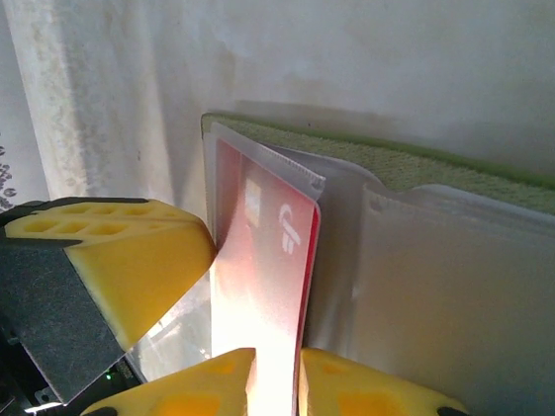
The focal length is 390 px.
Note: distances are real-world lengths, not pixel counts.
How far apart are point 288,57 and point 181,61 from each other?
0.196 ft

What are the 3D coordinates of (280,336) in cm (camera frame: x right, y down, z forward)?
(0.1, 3.9, 11.7)

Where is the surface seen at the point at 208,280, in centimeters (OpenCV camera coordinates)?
(-3.0, 3.1, 16.6)

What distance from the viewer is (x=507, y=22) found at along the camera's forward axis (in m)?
0.058

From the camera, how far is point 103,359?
0.113 metres

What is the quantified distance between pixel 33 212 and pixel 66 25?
0.568ft

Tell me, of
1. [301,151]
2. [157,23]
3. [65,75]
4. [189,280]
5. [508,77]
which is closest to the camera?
[508,77]

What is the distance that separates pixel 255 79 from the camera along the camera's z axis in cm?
10.9

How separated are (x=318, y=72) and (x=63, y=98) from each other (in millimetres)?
288

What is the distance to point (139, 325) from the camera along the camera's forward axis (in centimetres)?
11.2

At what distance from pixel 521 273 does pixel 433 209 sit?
18 millimetres

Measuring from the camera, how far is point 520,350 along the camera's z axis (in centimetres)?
6.6

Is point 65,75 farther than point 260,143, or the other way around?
point 65,75

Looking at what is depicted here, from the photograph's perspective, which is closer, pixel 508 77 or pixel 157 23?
pixel 508 77

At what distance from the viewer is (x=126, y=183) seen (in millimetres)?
228

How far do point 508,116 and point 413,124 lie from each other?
0.055 feet

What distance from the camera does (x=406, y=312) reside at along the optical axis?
0.085 metres

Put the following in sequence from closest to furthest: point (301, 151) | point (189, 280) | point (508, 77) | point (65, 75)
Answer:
1. point (508, 77)
2. point (301, 151)
3. point (189, 280)
4. point (65, 75)

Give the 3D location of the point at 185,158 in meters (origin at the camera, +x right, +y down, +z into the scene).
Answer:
(-0.037, -0.020, 0.156)

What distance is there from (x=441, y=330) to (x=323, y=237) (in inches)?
1.39

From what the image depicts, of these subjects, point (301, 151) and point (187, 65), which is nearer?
point (301, 151)

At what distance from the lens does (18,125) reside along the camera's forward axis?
52.8cm

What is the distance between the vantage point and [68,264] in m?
0.105
